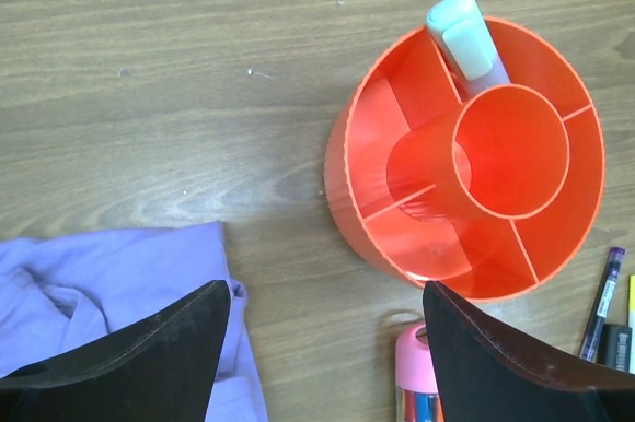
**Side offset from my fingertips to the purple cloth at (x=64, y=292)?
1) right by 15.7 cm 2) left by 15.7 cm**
2) left by 15.7 cm

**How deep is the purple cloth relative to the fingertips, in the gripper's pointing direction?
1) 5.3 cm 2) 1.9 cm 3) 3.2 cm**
1) 5.3 cm

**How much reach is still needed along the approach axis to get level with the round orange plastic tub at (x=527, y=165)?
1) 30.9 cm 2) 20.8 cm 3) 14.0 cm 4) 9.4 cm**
4) 9.4 cm

